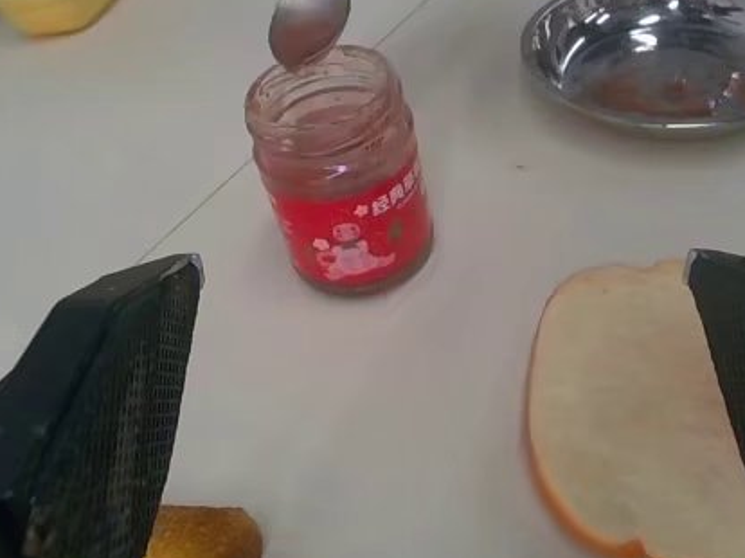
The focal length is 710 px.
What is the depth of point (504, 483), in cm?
20.6
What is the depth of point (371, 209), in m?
0.240
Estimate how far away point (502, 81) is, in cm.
36.0
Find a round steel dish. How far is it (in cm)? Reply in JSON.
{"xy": [657, 51], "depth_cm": 35.2}
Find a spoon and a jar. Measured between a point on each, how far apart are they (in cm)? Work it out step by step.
Spoon: pixel (312, 11), depth ≈ 23.3 cm
Jar: pixel (321, 117), depth ≈ 22.2 cm
Gap across the image ≈ 3.7 cm
Depth gap = 23.3 − 22.2 = 1.1 cm
Total distance = √(gap across the image² + depth gap²) = √(3.7² + 1.1²) = 3.9 cm
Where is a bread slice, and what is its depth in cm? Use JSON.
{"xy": [636, 465], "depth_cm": 19.2}
